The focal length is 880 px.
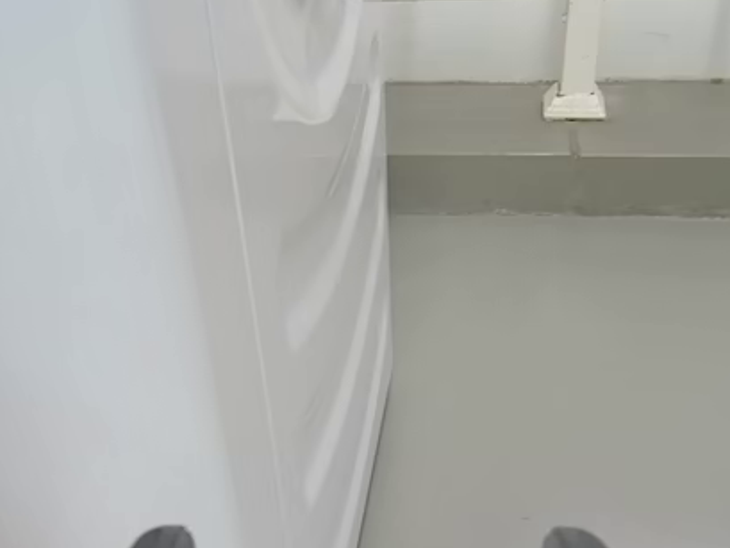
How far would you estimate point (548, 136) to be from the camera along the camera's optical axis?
100.3 cm

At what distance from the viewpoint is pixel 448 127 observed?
1037 millimetres

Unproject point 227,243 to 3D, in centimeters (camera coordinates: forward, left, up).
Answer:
(27.7, 4.2, 0.8)

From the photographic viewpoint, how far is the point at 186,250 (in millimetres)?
243

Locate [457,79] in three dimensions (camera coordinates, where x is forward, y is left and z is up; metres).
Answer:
(1.133, -0.109, 0.222)

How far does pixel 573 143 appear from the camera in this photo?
98.7 cm

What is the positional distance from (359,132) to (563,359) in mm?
313

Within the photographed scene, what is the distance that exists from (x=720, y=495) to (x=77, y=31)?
1.734 feet

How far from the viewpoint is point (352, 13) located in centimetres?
49.9

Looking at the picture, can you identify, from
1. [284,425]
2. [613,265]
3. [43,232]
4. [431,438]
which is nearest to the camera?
[43,232]

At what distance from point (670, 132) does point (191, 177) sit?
0.84 metres

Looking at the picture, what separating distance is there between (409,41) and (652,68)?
0.931 ft

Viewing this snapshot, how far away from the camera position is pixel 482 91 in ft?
3.69

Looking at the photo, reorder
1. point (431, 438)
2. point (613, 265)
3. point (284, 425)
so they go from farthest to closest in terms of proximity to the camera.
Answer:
point (613, 265) → point (431, 438) → point (284, 425)

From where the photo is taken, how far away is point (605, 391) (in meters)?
0.71

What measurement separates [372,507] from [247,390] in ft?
1.11

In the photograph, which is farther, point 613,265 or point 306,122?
point 613,265

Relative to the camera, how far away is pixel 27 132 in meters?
0.23

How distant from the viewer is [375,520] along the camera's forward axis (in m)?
0.59

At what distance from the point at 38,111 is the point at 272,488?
6.48 inches

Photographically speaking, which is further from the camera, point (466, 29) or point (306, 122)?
point (466, 29)

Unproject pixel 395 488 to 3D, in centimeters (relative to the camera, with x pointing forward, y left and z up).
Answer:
(62.4, -2.3, -15.3)

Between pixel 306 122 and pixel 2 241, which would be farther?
pixel 306 122
